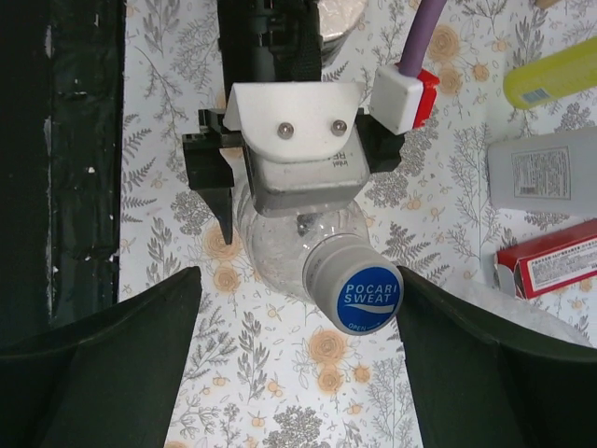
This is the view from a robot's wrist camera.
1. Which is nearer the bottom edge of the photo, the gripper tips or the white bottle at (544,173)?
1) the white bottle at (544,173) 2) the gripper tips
2
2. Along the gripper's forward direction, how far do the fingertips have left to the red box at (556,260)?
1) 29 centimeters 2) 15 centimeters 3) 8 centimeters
2
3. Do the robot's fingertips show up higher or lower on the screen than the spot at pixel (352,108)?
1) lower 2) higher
1
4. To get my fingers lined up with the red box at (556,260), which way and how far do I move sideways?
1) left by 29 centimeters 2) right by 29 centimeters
2
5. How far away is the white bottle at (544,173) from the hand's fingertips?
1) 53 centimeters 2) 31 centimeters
2
